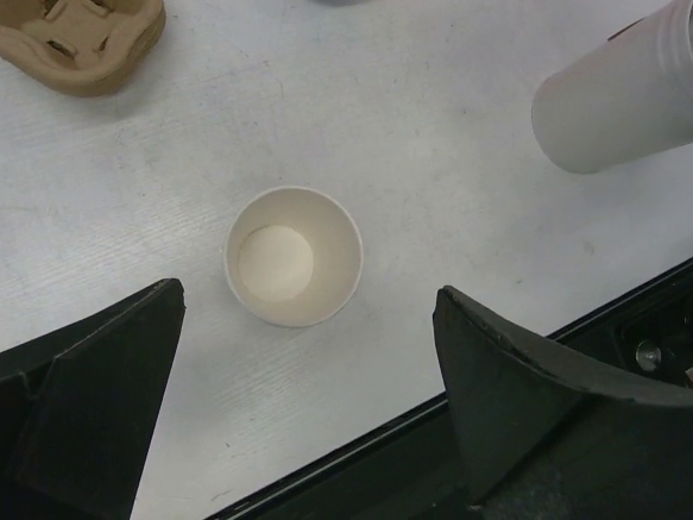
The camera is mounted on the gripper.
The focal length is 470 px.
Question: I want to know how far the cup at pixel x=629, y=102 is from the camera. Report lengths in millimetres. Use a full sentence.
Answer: From the viewpoint of this photo, the cup at pixel x=629, y=102 is 353 mm away.

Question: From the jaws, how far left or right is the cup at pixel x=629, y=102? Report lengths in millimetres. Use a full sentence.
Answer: I need to move sideways to line up with the cup at pixel x=629, y=102, and the move is 236 mm right.

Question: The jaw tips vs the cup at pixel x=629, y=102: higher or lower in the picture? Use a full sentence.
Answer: In the picture, the jaw tips appear lower than the cup at pixel x=629, y=102.

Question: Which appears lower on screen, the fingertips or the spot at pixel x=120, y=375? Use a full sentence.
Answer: The spot at pixel x=120, y=375 is lower in the camera image.

